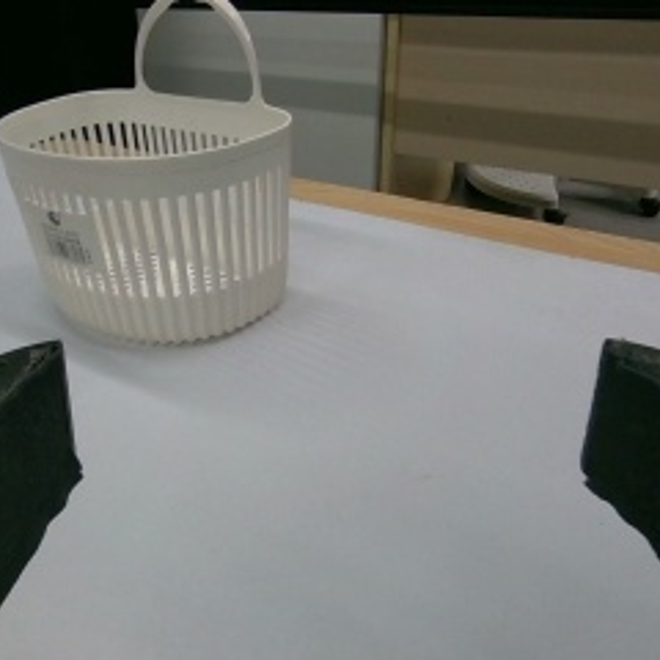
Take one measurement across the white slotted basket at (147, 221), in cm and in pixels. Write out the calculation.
Physical size ≈ 14.2 cm
Edges: (33, 245), (291, 120)
Size in the image = √((291 - 33)² + (245 - 120)²) = 287 px
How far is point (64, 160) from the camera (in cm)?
25.5
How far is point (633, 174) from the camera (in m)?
1.267
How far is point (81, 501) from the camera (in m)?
0.224
